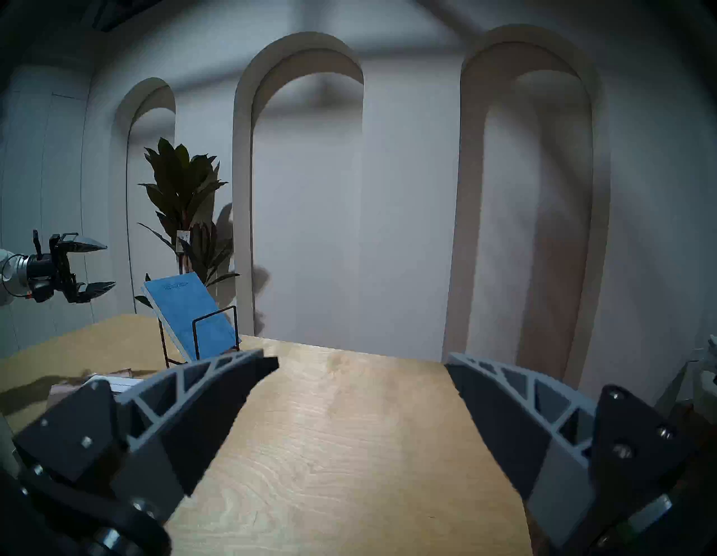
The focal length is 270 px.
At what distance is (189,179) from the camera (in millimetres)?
1394

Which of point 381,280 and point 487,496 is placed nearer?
point 487,496

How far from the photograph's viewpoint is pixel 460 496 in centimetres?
30.5

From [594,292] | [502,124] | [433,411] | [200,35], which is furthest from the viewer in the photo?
[200,35]

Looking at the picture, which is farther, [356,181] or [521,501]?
[356,181]

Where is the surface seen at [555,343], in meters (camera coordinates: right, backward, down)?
(1.197, -1.494, 0.387)

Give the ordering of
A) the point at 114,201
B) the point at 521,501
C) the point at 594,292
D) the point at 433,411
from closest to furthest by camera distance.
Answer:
1. the point at 521,501
2. the point at 433,411
3. the point at 594,292
4. the point at 114,201

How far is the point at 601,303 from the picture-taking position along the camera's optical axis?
1.23m

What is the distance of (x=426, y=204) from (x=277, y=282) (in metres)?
1.09

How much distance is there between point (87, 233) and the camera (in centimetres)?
200.0

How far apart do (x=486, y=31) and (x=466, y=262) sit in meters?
1.24

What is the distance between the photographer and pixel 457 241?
5.052 feet

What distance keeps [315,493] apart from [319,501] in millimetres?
13

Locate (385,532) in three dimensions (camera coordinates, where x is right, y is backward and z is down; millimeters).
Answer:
(35, -262, 282)

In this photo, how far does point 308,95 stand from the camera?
1.59 m

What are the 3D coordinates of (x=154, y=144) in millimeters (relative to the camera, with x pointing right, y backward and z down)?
(-1585, -1903, -1066)

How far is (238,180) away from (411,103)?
110.5 cm

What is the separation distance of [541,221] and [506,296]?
46.7 centimetres

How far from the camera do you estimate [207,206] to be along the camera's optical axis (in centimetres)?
165.6

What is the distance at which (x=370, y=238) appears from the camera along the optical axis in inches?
57.80

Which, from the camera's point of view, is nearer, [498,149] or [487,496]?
[487,496]

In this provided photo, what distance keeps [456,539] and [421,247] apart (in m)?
1.27

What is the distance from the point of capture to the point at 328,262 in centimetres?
173.7
